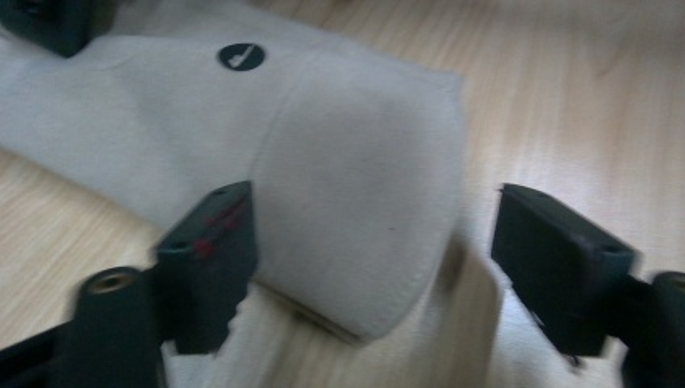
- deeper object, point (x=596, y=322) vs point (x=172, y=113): point (x=172, y=113)
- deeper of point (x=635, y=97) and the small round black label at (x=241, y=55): point (x=635, y=97)
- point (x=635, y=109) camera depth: 5.0 inches
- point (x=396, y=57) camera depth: 5.7 inches
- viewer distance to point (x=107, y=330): 2.0 inches
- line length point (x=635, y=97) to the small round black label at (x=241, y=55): 5.6 inches
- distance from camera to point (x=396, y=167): 3.5 inches
